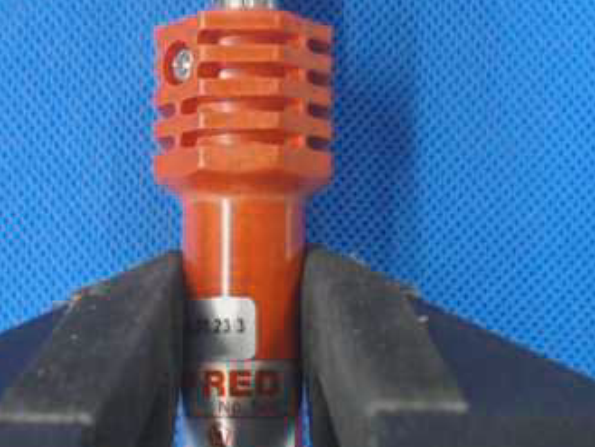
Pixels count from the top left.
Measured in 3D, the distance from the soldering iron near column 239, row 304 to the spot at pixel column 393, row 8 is 0.053 m.
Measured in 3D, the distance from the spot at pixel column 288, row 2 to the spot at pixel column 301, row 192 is 0.035 m.
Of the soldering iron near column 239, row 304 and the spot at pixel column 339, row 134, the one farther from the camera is the spot at pixel column 339, row 134.
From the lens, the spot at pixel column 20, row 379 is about 0.097 m away.
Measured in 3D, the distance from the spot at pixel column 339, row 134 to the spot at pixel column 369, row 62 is 0.012 m.
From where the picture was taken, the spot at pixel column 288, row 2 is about 0.175 m away.
